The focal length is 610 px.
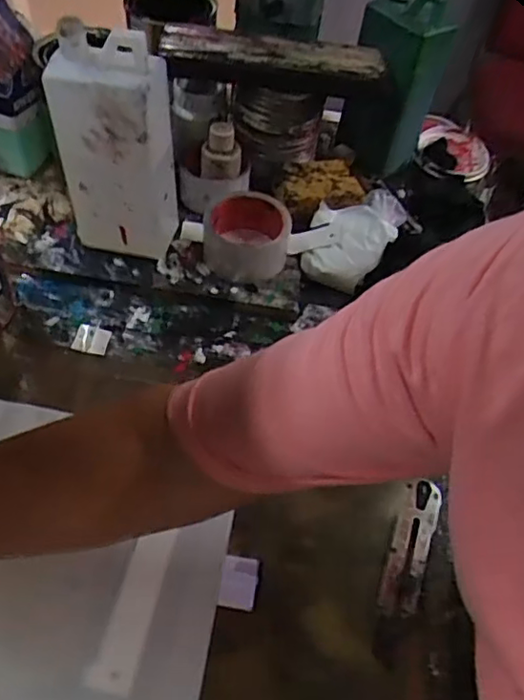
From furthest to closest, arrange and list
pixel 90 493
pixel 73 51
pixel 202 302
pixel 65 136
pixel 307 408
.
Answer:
pixel 202 302
pixel 65 136
pixel 73 51
pixel 90 493
pixel 307 408

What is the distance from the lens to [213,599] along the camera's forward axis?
1.513 feet

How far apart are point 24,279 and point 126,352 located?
5.80 inches

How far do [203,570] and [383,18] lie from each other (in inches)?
23.86

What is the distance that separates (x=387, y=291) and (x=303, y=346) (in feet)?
0.19

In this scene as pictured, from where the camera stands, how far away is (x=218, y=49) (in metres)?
0.65

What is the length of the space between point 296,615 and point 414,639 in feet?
0.58

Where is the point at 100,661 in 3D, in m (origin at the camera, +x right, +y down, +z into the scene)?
(-0.114, 0.220, 0.434)

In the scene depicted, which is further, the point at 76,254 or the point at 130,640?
the point at 76,254

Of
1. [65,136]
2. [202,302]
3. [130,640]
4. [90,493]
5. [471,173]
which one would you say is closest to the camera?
[90,493]

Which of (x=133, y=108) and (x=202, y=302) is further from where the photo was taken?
(x=202, y=302)

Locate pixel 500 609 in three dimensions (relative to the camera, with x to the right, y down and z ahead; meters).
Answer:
(0.123, 0.134, 0.322)

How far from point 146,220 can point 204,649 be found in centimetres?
41.3

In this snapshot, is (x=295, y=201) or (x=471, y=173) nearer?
(x=295, y=201)

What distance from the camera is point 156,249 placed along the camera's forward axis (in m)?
0.67

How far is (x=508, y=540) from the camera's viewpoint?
0.973ft

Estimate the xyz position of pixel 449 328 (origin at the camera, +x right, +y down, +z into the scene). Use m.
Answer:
(0.078, -0.009, 0.258)

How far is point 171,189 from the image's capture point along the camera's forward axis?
636 millimetres

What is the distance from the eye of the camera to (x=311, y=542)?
0.63 meters

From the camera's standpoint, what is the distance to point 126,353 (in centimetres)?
59.4

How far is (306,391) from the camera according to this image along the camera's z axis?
31.8cm

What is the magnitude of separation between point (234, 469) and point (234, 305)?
0.31m

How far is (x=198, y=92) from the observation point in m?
0.67
